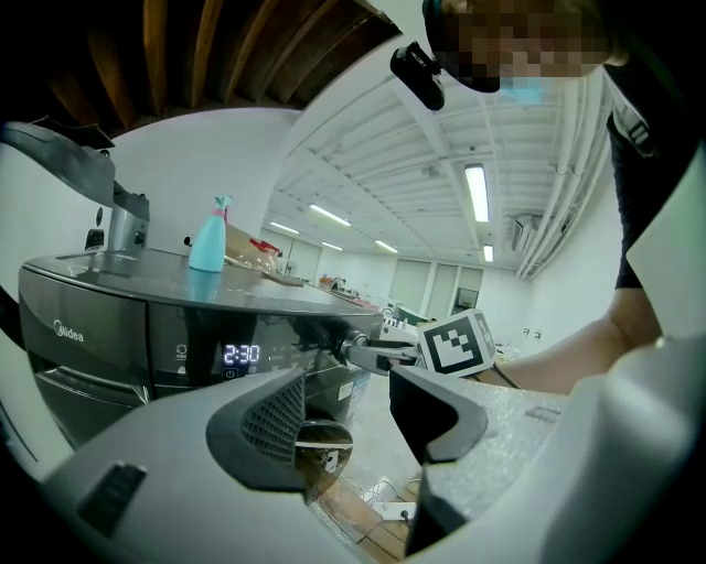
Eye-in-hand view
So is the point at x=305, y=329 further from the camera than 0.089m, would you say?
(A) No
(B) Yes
(B)

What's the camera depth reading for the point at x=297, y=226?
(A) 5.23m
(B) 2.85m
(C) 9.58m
(A)

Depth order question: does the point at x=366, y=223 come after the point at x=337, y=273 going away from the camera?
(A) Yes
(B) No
(B)

